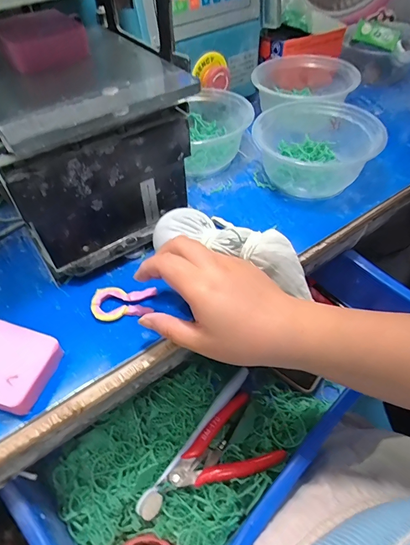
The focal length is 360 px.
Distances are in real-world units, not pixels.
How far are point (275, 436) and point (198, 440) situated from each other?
80 mm

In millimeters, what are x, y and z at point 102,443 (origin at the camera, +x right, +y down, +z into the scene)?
(-106, 176, 361)

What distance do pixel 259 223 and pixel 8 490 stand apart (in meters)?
0.334

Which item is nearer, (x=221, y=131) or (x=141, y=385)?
(x=141, y=385)

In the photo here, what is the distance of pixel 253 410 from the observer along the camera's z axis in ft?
1.311

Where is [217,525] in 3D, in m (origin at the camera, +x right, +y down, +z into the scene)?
(0.011, 0.232, 0.320)

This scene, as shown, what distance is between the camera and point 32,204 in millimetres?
275

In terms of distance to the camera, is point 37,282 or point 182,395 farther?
point 182,395

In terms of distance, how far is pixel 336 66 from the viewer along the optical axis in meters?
0.506

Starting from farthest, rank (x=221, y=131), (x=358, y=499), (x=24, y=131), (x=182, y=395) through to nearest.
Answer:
(x=221, y=131), (x=182, y=395), (x=358, y=499), (x=24, y=131)

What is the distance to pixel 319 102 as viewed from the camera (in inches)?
17.16

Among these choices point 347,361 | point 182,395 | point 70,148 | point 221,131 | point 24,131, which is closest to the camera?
point 24,131

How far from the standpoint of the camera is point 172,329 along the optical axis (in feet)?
0.871

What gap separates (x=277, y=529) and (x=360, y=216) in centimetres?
30.9

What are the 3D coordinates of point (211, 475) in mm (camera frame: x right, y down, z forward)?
(6, 196, 339)

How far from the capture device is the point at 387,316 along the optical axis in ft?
0.917

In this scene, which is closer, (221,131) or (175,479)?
(175,479)

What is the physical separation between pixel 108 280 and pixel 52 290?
54mm

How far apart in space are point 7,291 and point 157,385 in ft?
0.606

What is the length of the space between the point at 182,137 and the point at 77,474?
1.112ft

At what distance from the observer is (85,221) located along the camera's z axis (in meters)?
0.320

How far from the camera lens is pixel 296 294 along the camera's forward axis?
0.317 m

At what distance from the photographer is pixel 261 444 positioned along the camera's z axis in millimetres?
372
